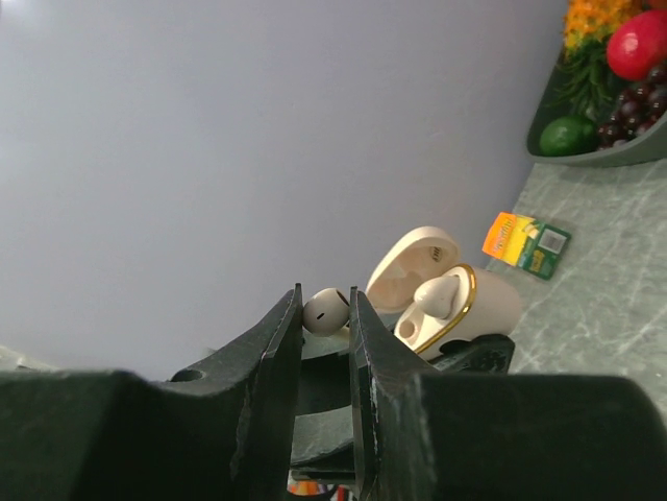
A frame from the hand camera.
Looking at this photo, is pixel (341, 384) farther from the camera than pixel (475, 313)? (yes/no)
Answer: Yes.
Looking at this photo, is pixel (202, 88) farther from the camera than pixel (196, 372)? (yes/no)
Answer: Yes.
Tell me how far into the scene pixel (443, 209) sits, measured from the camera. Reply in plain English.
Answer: Roughly 737 mm.
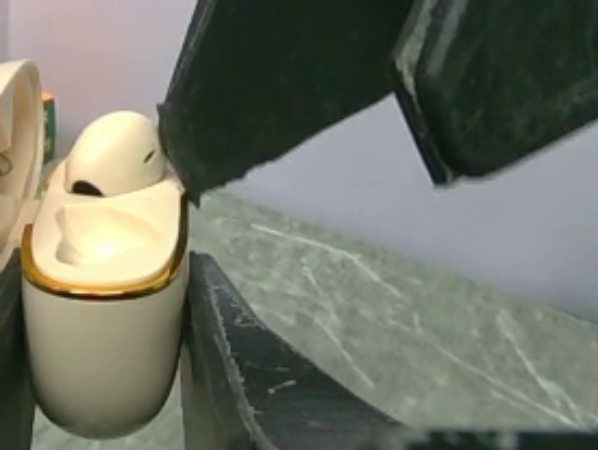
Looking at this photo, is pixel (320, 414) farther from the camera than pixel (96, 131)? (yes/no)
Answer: No.
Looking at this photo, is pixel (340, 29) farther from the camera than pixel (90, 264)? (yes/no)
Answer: Yes.
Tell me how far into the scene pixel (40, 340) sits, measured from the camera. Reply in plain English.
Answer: Roughly 109 mm.
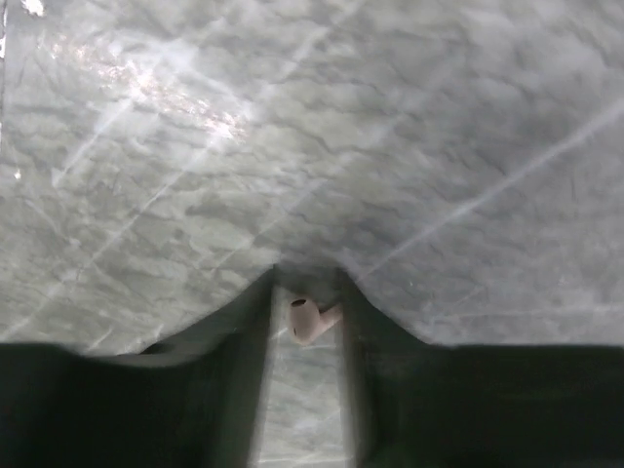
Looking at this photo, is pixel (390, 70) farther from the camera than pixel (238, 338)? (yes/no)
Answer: Yes.
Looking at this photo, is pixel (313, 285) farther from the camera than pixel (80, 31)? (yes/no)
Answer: Yes.
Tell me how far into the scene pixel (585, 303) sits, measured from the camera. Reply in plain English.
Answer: Roughly 148 mm.
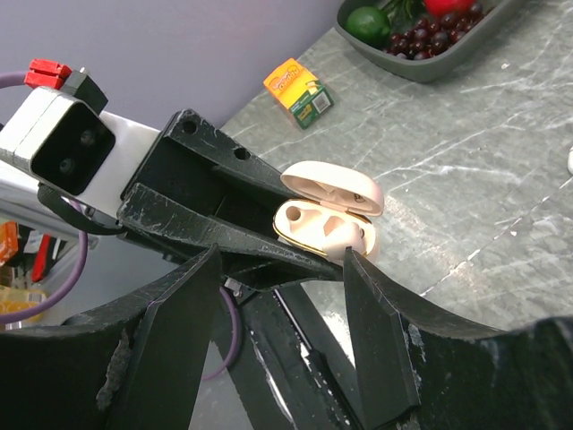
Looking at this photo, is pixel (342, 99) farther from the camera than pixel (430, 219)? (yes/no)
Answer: Yes.
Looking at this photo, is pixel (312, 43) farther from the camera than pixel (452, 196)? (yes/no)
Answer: Yes.
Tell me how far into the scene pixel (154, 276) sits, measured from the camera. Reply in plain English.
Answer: Roughly 651 mm.
